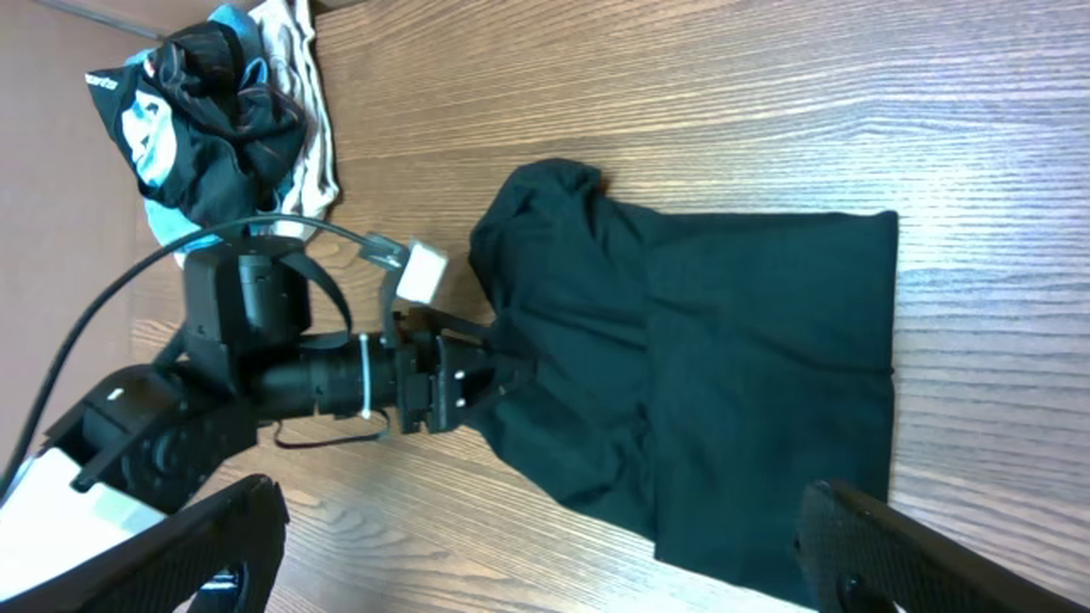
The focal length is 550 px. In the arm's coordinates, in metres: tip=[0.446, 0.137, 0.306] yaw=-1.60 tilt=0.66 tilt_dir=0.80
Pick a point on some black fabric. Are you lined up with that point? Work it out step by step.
Black fabric: at (702, 322)
Going straight down, the gripper lands at: (773, 358)
Error right in the picture ≈ -0.047 m
Error up in the picture ≈ 0.022 m
Picture right, in the arm's axes = (cos(yaw), sin(yaw)) = (cos(-1.60), sin(-1.60)) = (-0.029, -1.000)
Picture up, in the arm's axes = (-sin(yaw), cos(yaw)) = (1.000, -0.029)
Move = error right · picture right + error up · picture up = -0.047 · (-0.029, -1.000) + 0.022 · (1.000, -0.029) = (0.023, 0.046) m
Goal = tip + move = (0.446, 0.137) + (0.023, 0.046) = (0.469, 0.183) m
Distance to move = √(0.023² + 0.046²) = 0.051 m
Lined up (within 0.02 m)? 0.051 ≥ 0.02, so no
